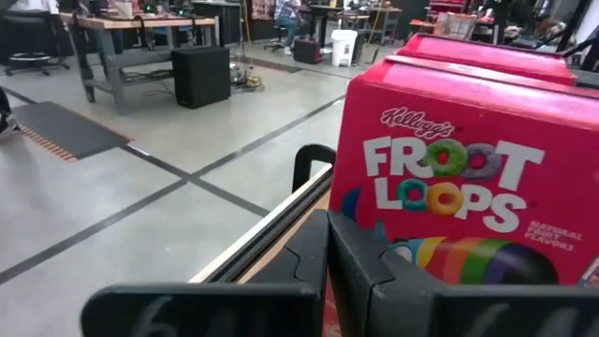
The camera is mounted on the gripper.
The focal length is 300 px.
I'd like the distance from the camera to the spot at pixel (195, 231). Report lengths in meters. The spot at pixel (195, 231) sits about 1.545 m away.
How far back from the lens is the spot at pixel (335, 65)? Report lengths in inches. Close to 199.9 in.
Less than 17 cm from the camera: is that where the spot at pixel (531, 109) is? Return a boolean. true
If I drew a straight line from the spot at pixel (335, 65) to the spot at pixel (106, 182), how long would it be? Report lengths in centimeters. About 411.0 cm apart.
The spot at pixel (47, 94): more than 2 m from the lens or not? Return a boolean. true
